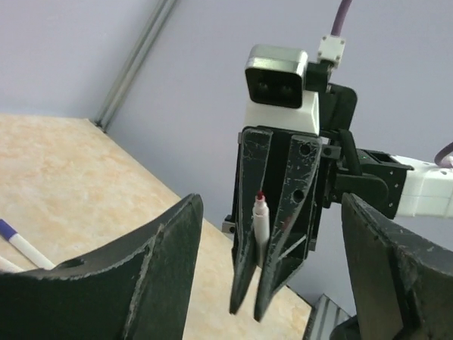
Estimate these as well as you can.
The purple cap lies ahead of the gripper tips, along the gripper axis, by 114 millimetres.
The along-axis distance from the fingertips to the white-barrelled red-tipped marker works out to 25 millimetres.
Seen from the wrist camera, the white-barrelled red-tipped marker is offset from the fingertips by 7 millimetres left.
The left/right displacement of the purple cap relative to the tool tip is 337 millimetres left.
